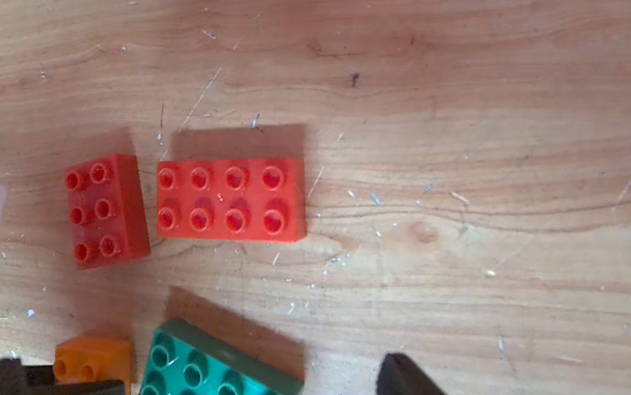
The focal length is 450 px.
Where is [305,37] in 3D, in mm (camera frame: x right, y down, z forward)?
(-6, -68, 203)

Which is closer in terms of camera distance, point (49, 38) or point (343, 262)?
point (343, 262)

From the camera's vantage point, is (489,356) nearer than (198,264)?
Yes

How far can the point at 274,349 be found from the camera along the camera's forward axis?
20.8 centimetres

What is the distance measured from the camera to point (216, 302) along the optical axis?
21.4 centimetres

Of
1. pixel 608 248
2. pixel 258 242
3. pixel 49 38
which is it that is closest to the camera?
pixel 608 248

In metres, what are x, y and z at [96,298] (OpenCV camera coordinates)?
(-0.116, 0.050, 0.229)

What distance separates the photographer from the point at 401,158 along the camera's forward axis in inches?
7.72

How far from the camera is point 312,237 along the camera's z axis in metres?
0.204

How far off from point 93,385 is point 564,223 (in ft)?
0.632

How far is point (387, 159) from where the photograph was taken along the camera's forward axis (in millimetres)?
197

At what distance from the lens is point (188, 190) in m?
0.194

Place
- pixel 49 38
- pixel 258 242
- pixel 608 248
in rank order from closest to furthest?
1. pixel 608 248
2. pixel 258 242
3. pixel 49 38

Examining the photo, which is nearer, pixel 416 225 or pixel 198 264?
pixel 416 225

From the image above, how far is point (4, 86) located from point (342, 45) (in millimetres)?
208

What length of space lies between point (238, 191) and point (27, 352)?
16.2 cm

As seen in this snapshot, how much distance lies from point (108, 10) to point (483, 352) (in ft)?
0.744

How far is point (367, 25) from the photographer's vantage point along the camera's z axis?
19.7cm

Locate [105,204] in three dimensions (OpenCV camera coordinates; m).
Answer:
(-0.102, 0.004, 0.205)

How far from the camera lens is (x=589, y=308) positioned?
0.186m

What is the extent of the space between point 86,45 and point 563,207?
9.07 inches

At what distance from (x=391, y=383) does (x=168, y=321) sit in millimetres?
138

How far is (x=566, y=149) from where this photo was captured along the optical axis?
0.185 m
